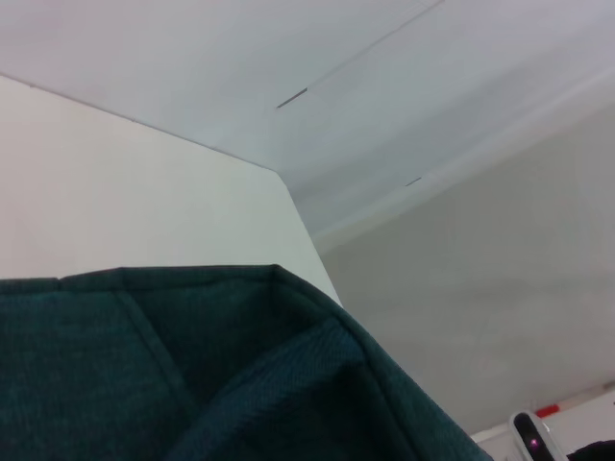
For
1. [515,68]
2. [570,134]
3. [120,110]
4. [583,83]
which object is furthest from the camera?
[570,134]

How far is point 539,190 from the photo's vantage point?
59.45 inches

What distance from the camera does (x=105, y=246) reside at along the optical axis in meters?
0.456

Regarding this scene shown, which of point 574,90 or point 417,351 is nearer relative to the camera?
point 574,90

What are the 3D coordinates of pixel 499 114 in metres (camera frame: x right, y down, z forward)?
(0.371, -0.223, 1.109)

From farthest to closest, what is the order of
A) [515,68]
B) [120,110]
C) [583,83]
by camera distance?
1. [583,83]
2. [515,68]
3. [120,110]

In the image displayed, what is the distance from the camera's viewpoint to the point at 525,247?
60.34 inches

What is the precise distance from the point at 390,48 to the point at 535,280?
1051mm

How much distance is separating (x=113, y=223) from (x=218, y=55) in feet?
0.616

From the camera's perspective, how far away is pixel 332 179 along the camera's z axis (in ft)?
3.486

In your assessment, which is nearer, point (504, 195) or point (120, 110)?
point (120, 110)

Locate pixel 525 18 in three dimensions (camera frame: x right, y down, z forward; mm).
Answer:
(283, -273, 750)

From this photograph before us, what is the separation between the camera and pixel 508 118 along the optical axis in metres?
1.171

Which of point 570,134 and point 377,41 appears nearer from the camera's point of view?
point 377,41

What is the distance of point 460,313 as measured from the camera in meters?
1.586

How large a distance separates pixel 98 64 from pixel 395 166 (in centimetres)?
75.0

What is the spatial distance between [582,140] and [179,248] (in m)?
1.256

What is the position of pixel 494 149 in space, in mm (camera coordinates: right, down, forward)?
(449, -196, 1374)

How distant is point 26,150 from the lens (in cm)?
43.0

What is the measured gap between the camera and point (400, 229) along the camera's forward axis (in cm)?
159.6

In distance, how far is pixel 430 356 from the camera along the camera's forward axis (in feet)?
5.302

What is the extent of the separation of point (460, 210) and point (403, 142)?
23.11 inches

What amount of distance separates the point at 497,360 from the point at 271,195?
0.998 m
